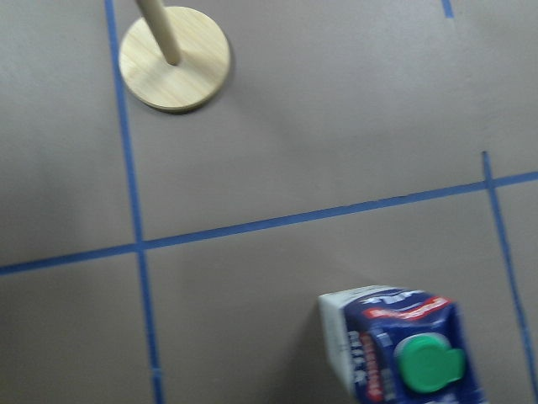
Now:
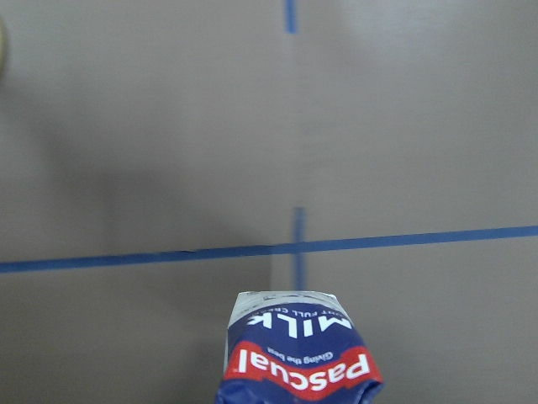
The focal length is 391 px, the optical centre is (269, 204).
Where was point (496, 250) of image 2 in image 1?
out of view
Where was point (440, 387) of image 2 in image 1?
out of view
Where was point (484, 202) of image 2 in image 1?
out of view
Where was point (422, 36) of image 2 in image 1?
out of view
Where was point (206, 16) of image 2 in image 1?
out of view
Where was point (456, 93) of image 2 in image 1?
out of view
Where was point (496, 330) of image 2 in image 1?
out of view
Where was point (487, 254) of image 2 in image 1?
out of view
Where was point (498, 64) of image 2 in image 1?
out of view
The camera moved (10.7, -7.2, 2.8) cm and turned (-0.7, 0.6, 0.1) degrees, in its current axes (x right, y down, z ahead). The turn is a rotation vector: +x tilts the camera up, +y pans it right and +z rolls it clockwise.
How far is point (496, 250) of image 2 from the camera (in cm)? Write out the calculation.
Same point in image 1: out of view, so can't triangulate
Depth by eye ~ 37.1 cm
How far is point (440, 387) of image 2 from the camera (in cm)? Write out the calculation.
Same point in image 1: out of view, so can't triangulate
Depth by eye ~ 36.1 cm
